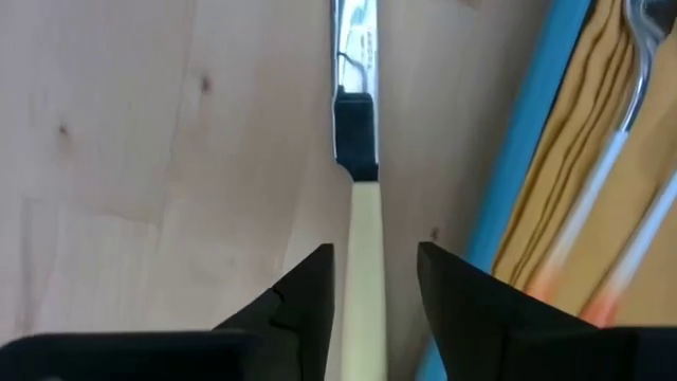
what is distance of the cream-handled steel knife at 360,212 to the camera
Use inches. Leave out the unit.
5.0

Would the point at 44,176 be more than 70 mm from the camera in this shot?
yes

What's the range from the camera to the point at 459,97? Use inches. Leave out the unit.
5.0

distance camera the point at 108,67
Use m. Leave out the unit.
0.113

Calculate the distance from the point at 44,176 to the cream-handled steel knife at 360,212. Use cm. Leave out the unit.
11.3

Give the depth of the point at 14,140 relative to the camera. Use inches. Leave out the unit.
4.6

